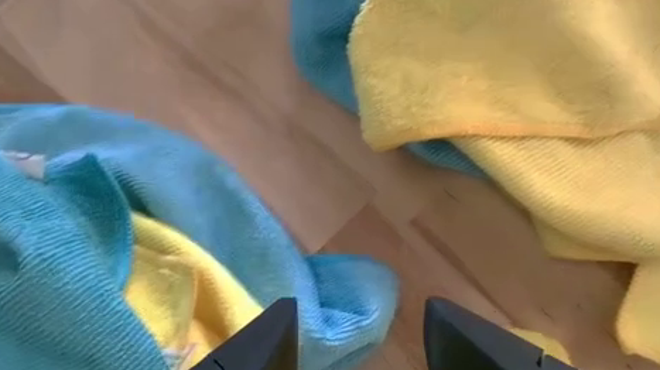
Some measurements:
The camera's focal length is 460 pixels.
Question: Suppose the picture is shown in a mirror. Does the teal microfiber towel near x=184, y=188 then appear on the right?
Answer: yes

Question: Measuring sideways from the teal microfiber towel near x=184, y=188, which edge of the frame, right or left, could a ruler reach only in the longest distance?
Answer: right

